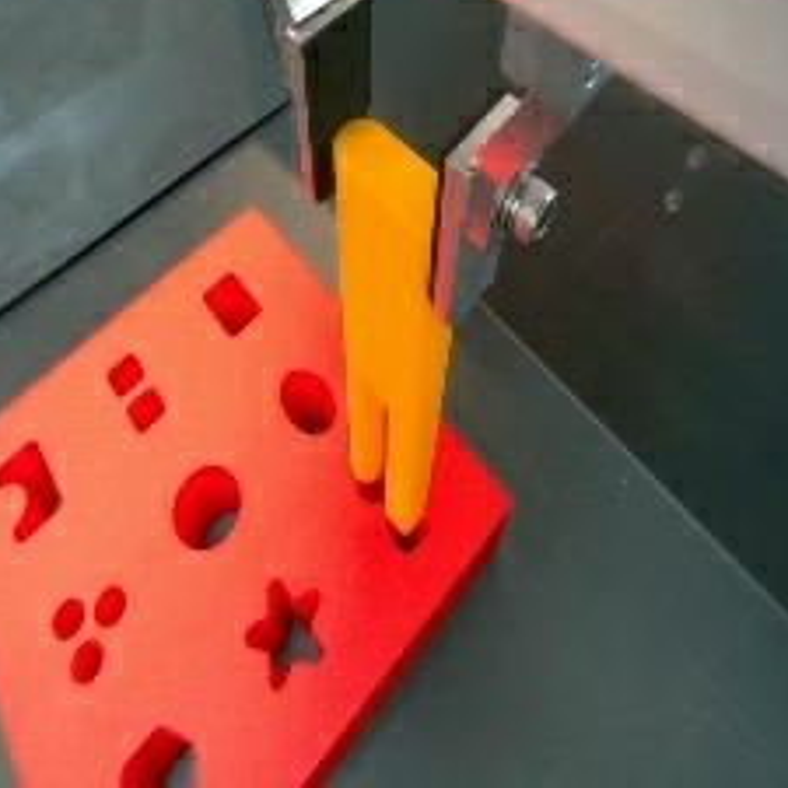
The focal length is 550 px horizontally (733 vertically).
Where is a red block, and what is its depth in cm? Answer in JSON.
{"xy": [155, 583], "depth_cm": 26.9}
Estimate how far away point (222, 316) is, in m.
0.362
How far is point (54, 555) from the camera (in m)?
0.277
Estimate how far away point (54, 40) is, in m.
0.422
